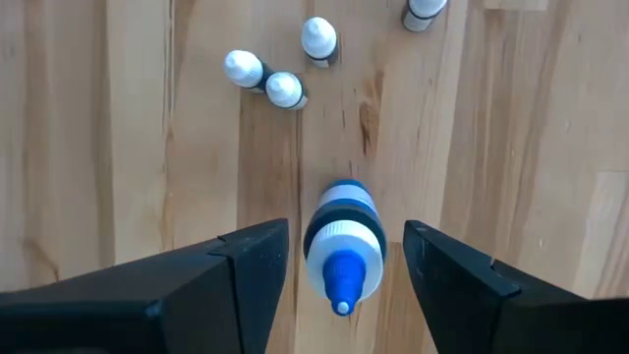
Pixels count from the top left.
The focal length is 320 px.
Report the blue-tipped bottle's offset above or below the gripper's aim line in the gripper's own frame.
0.3 cm down
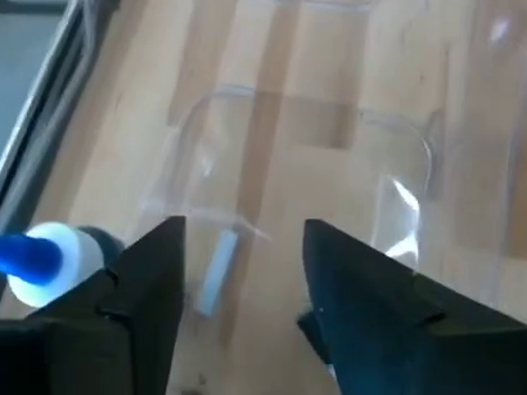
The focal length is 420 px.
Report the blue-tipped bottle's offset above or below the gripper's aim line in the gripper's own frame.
1.2 cm down
